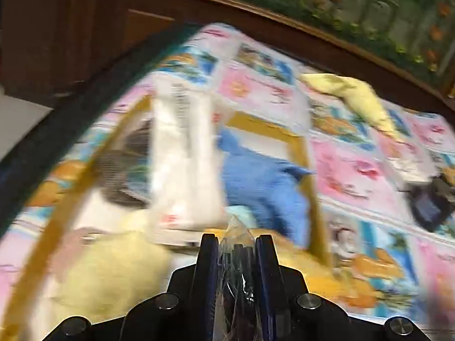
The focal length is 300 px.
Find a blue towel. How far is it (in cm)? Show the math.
Position in the image: (258, 182)
Edge pixels: (252, 212), (279, 159)
Size in the image = sqrt((279 - 252)^2 + (212 - 159)^2) = 59 px
True size ≈ 5.0 cm
Distance = focal length * true size / size in the image = 300 * 5.0 / 59 = 25.4 cm
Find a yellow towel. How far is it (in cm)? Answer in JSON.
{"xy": [356, 94], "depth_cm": 54.4}
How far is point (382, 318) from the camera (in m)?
0.232
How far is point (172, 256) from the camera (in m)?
0.166
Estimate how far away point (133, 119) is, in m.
0.301
